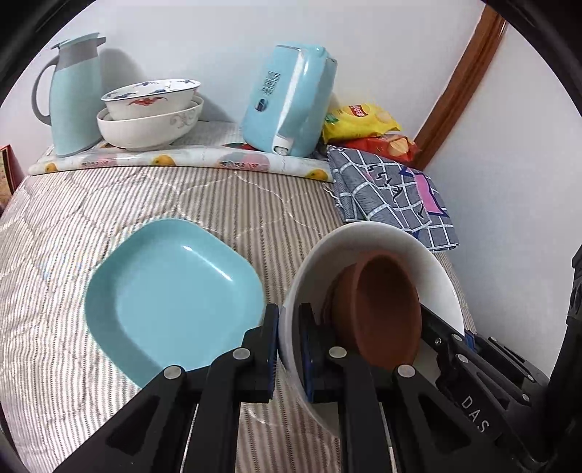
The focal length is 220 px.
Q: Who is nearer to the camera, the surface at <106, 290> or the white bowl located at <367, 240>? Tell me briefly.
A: the white bowl located at <367, 240>
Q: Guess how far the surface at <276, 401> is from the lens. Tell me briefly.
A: Somewhere near 6.6 inches.
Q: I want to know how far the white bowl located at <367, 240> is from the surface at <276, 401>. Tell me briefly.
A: Estimated: 6.2 inches.
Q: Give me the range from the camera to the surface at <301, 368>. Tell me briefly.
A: Its depth is about 3.2 inches.
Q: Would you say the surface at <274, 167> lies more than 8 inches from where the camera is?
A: Yep
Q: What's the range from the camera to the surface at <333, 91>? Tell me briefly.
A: Estimated at 16.0 inches.
